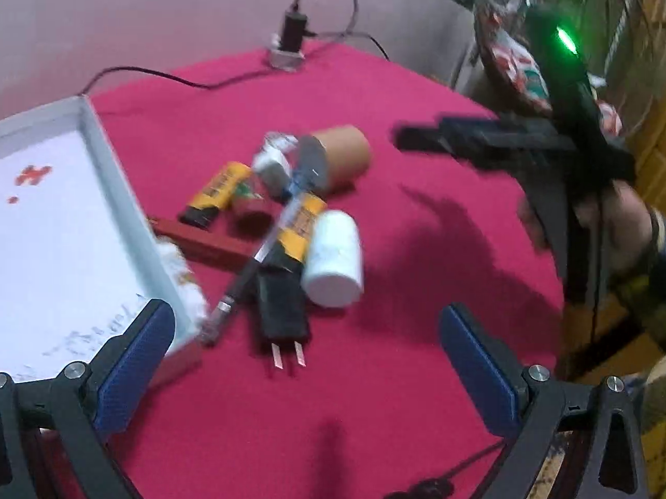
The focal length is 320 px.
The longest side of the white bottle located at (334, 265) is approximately sixty-nine millimetres.
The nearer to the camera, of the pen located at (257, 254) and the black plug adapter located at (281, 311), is the black plug adapter.
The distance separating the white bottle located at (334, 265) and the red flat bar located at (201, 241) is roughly ninety-one millimetres.
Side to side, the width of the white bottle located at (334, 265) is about thirty-six millimetres.
